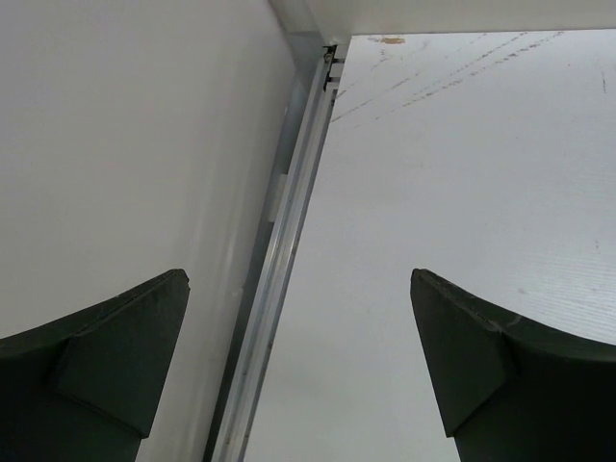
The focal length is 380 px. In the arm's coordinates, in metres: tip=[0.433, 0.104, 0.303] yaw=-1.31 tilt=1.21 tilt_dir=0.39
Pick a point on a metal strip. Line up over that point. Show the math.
Metal strip: at (236, 423)
Spot straight below the gripper: (391, 325)
Offset right in the picture ≈ -0.199 m
Offset up in the picture ≈ -0.113 m
Picture right, in the arm's axes = (cos(yaw), sin(yaw)) = (cos(-1.31), sin(-1.31)) = (0.258, -0.966)
Picture up, in the arm's axes = (-sin(yaw), cos(yaw)) = (0.966, 0.258)
Move = offset right × picture right + offset up × picture up = -0.199 × (0.258, -0.966) + (-0.113) × (0.966, 0.258) = (-0.161, 0.163) m
New position = tip + move = (0.433, 0.104) + (-0.161, 0.163) = (0.272, 0.267) m
Length of the move = √((-0.161)² + 0.163²) = 0.229 m
Already lined up (within 0.02 m)? 0.229 ≥ 0.02, so no
